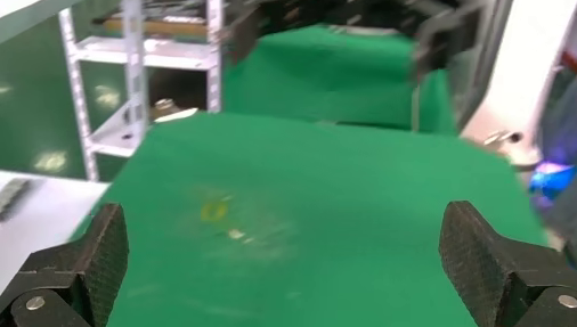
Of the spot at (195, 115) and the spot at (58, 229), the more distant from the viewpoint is the spot at (195, 115).
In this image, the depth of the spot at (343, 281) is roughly 56 centimetres.
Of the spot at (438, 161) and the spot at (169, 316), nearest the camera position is the spot at (169, 316).
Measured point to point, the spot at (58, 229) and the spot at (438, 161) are 60 centimetres apart.
